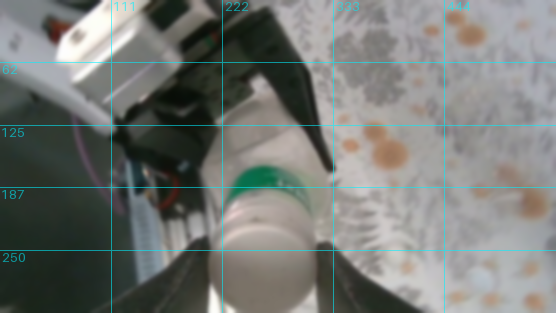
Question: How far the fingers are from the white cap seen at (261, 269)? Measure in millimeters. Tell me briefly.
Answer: About 13 millimetres straight-line.

